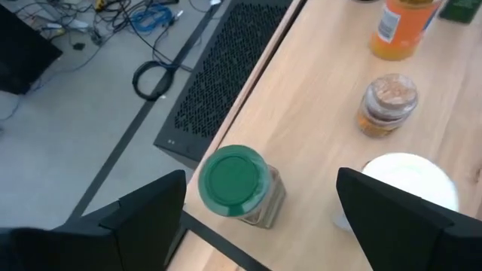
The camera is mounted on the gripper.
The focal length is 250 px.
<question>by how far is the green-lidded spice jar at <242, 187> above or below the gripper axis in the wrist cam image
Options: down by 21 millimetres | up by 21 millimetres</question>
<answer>down by 21 millimetres</answer>
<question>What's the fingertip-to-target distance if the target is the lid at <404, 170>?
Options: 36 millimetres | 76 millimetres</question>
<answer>76 millimetres</answer>
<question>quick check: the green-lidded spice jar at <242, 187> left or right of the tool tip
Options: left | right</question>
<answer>left</answer>
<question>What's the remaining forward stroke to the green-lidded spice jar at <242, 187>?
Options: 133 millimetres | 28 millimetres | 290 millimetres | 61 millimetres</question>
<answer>28 millimetres</answer>
